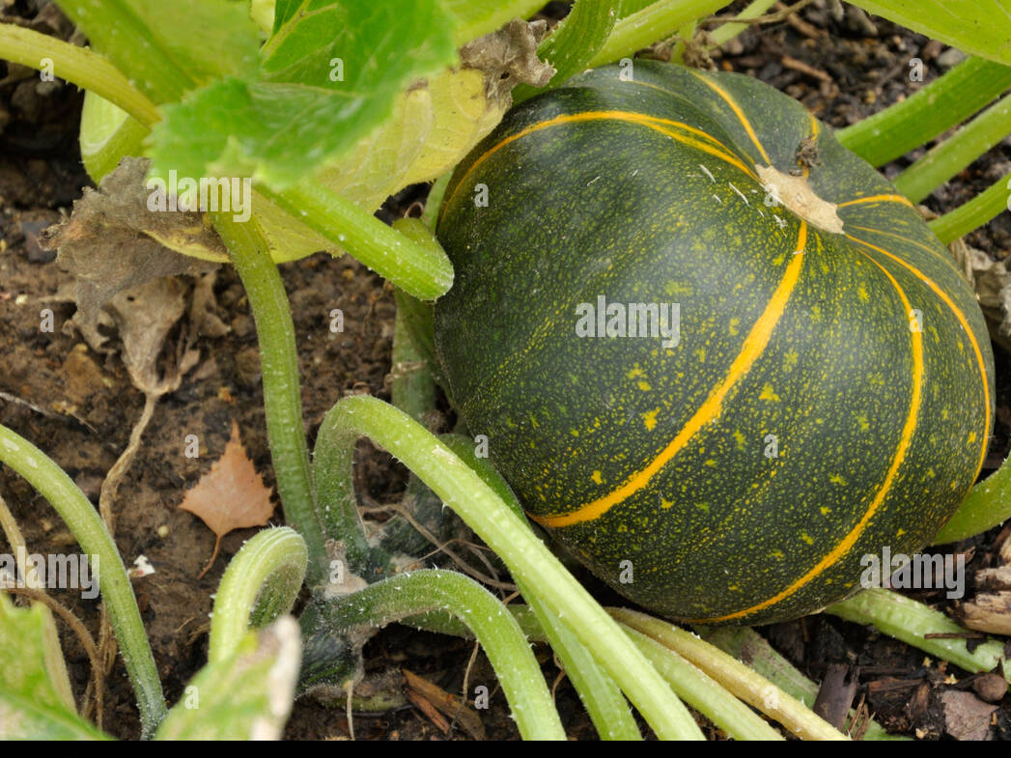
[request] Tell me the width of the fallen dead leaf at (x=230, y=495) in the real world. Give it in centimetres. Reply in plain English.
[reply] About 3.5 cm across.
[request] Quick check: width of the green squash? Give it in centimetres. Reply in plain English.
[reply] Roughly 21.6 cm.
[request] For the fallen dead leaf at (x=230, y=495) and the large green leaf at (x=314, y=83), whose distance to the camera is larger? Reply in plain English.
[reply] It's the fallen dead leaf.
[request] In terms of depth, which comes first from the camera: the withered leaf at (x=124, y=240) or the green stalk at (x=494, y=535)? Reply in plain English.
[reply] The green stalk, by the look of it.
